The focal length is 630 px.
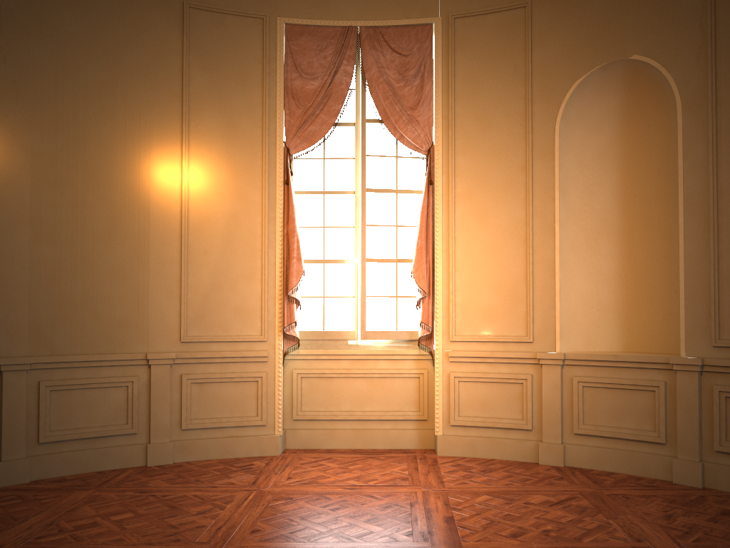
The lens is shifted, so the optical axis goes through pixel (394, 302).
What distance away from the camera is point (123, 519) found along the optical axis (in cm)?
364

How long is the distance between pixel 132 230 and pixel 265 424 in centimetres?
191

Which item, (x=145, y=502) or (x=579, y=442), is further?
(x=579, y=442)

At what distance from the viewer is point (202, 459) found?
5.18 meters

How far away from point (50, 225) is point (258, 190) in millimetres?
1611

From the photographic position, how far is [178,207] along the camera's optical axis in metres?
5.18

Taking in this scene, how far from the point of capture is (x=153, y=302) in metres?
5.07

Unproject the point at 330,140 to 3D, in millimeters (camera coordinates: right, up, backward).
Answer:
(-578, 1469, -5727)

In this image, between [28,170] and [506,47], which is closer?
[28,170]

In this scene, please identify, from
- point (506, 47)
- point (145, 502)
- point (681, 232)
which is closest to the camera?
point (145, 502)

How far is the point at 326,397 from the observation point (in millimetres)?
5672

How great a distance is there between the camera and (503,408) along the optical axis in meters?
5.23

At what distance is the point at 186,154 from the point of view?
520cm

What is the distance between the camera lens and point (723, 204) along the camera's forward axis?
14.1 ft

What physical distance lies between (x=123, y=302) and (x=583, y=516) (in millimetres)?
3683

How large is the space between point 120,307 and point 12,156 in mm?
1295

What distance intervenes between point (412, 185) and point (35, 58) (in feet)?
10.1

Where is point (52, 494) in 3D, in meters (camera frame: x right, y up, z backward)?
(-2.25, -1.26, -4.16)

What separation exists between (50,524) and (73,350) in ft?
5.07

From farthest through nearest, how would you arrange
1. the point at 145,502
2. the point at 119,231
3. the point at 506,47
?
1. the point at 506,47
2. the point at 119,231
3. the point at 145,502

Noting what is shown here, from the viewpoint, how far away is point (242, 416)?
532 cm

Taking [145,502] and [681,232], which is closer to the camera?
[145,502]

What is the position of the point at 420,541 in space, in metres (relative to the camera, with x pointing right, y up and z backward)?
(0.14, -1.24, -3.29)
